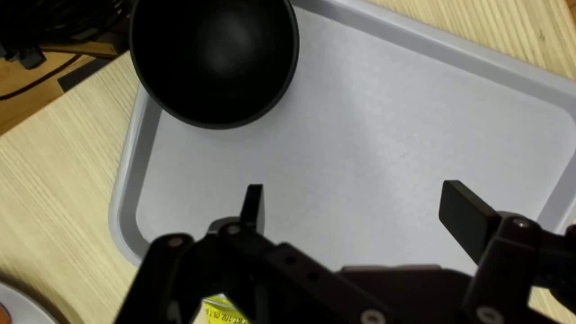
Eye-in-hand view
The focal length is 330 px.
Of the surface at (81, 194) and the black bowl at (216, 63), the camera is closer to the black bowl at (216, 63).
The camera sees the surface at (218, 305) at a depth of 34.3 cm.
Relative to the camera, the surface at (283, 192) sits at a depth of 32.4 cm.
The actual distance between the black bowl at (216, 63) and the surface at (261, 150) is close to 8.8 cm.
